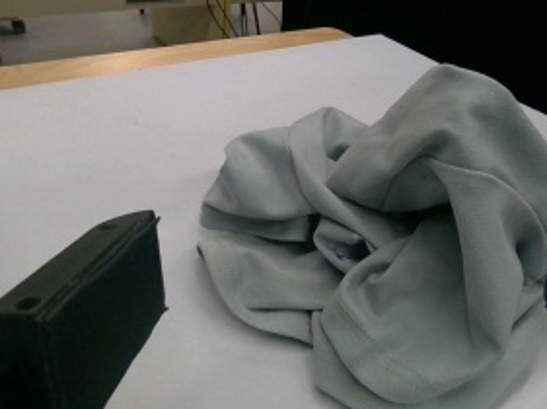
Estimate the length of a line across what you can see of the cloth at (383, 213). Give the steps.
Physical size ≈ 20.2 cm
Opposite edges: (284, 126), (539, 350)
Size in pixels = sqrt((539 - 284)^2 + (350 - 126)^2) = 339 px
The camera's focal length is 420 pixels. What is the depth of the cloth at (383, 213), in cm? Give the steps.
Distance from the camera = focal length * physical size / size in pixels = 420 * 20.2 / 339 = 25.0 cm
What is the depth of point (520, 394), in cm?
22.2
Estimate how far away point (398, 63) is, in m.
0.588
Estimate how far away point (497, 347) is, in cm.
19.5
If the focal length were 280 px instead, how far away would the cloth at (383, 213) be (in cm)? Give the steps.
Distance from the camera = focal length * physical size / size in pixels = 280 * 20.2 / 339 = 16.7 cm
